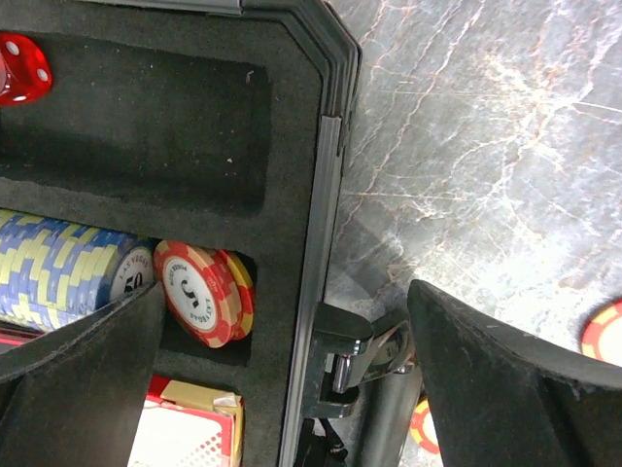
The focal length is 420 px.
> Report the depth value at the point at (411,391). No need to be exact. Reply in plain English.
From the viewpoint of this photo, the point at (411,391) is 18 cm away.
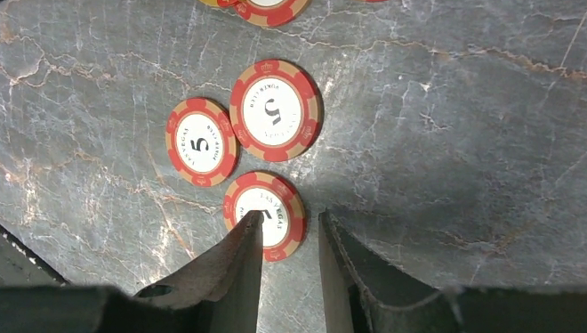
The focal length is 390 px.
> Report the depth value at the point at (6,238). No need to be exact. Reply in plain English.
From the viewpoint of this photo, the point at (6,238) is 27 cm away.
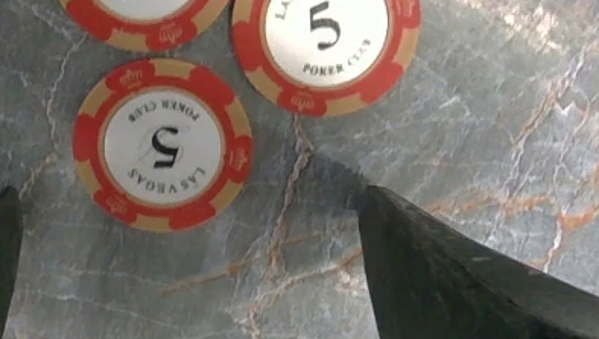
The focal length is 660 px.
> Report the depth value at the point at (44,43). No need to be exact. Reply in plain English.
From the viewpoint of this photo, the point at (44,43) is 13 cm away.
